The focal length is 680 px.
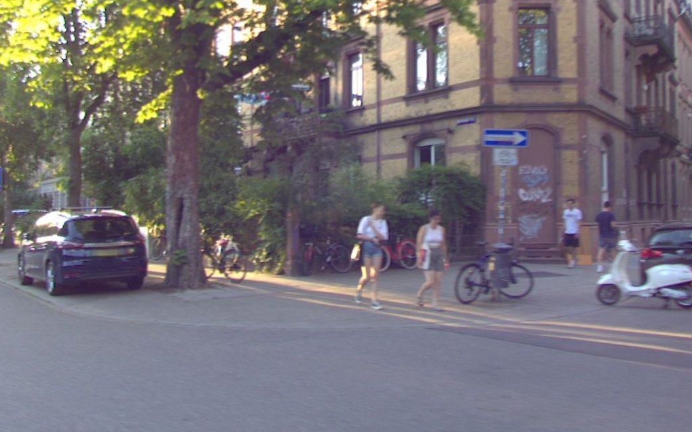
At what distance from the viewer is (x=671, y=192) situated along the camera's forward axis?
33137 mm

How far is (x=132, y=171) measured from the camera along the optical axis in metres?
27.9

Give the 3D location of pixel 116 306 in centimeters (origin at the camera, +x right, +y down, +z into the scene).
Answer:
(-401, 153, 1185)

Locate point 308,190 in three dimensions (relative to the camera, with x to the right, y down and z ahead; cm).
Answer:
(-96, -65, 1730)

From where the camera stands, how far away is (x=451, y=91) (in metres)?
21.3

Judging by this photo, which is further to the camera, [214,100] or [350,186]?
[350,186]

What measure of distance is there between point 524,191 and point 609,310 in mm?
9323

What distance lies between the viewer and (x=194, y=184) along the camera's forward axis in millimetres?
14038

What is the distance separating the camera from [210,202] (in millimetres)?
19714

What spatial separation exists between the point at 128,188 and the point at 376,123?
30.4 feet

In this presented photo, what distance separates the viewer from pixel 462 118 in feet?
68.6

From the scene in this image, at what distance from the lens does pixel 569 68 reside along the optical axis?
20185 mm

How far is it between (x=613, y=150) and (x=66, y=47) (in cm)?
1756

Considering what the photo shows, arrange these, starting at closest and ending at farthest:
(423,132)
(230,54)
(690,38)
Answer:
1. (230,54)
2. (423,132)
3. (690,38)

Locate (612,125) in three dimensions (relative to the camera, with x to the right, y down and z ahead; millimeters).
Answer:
(9066, -3002, 23025)

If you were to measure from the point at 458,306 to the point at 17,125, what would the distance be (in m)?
25.1

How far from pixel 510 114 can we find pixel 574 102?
1.95m

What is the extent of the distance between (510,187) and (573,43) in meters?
4.65

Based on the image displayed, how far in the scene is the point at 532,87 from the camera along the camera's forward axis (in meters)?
20.2

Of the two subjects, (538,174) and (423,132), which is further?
(423,132)

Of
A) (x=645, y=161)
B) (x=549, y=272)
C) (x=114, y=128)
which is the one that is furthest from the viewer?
(x=645, y=161)

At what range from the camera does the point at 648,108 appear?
2647 centimetres

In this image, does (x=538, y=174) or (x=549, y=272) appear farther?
(x=538, y=174)
